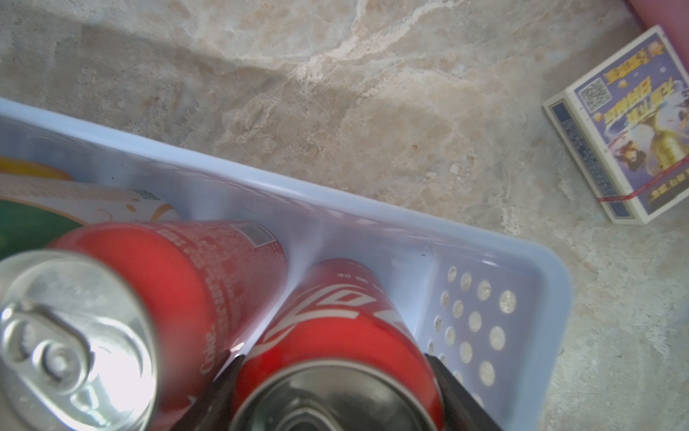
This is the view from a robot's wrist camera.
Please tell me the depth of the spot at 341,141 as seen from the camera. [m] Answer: 0.169
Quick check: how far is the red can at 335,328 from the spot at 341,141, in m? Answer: 0.130
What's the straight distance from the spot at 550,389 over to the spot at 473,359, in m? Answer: 0.114
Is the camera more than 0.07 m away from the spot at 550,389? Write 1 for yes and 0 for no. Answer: 1
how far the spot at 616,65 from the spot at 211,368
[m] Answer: 0.244
